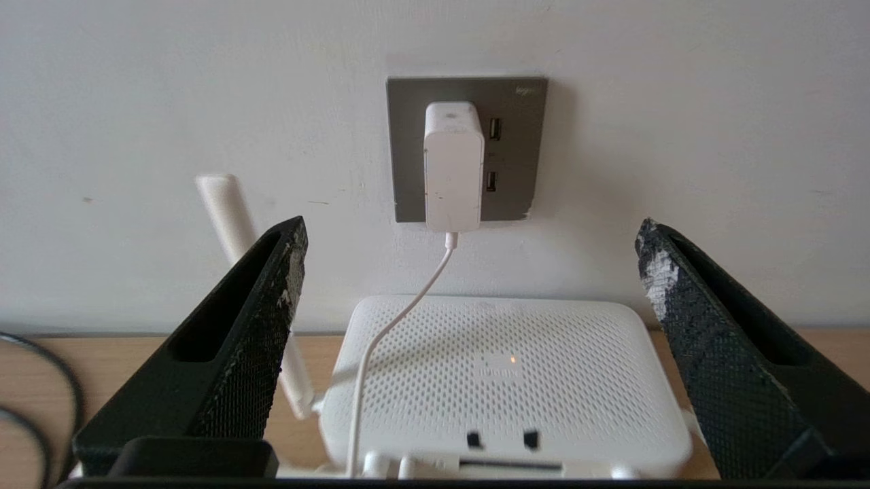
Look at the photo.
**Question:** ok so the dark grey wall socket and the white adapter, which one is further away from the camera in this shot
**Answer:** The dark grey wall socket, it's more distant.

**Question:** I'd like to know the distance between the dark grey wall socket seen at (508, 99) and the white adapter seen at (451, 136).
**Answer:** Around 0.051 meters.

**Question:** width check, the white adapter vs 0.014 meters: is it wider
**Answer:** yes

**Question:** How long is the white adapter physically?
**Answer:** 0.065 meters end to end.

